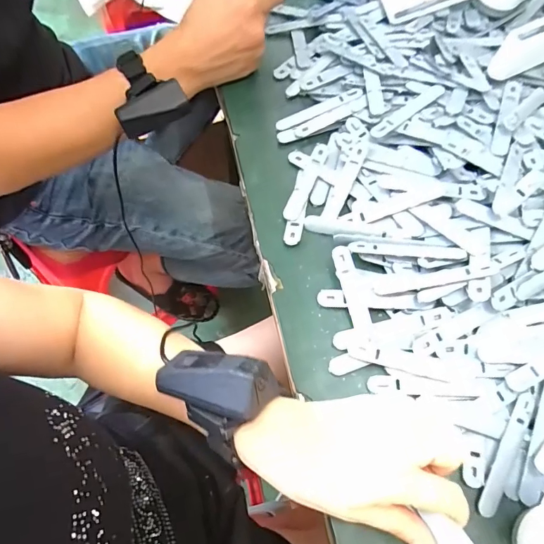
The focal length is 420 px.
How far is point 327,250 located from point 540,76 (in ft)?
1.062

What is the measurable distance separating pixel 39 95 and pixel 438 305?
0.426 m

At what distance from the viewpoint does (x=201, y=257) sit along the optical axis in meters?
0.672

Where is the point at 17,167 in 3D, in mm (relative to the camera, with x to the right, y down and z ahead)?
(-258, -103, 434)

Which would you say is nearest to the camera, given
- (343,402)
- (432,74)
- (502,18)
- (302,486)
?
(302,486)

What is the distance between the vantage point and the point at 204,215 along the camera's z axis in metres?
0.630

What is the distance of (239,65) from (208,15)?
54 mm

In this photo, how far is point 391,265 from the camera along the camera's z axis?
1.230 ft

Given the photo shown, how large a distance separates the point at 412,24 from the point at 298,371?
0.430 m

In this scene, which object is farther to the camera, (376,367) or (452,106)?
(452,106)

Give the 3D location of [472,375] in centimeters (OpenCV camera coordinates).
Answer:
(15.6, 8.2, 32.4)

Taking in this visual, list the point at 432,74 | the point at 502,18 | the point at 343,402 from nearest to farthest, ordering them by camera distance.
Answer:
the point at 343,402, the point at 432,74, the point at 502,18

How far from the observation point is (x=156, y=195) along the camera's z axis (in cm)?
61.1

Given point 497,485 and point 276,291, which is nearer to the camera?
point 497,485

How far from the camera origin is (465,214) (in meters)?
0.387

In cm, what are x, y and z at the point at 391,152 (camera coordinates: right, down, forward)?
(11.7, -11.3, 43.4)

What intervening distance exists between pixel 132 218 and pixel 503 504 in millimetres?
554

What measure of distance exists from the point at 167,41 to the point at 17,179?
213 millimetres

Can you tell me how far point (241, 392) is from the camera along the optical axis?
219mm

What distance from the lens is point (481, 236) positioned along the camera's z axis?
37.5cm

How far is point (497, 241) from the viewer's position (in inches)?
14.72

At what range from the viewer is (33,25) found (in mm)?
635
